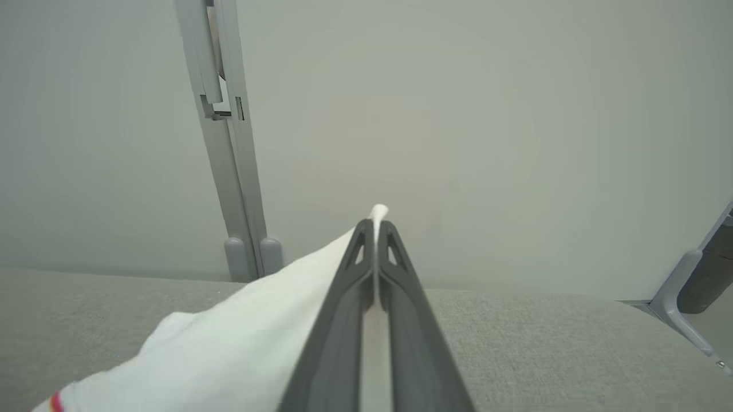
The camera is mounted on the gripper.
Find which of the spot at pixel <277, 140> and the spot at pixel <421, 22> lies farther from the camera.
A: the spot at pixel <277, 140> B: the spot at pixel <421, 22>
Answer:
A
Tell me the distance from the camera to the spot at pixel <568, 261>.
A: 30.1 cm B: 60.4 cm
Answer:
B
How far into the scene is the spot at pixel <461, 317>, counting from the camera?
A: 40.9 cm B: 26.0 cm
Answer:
B
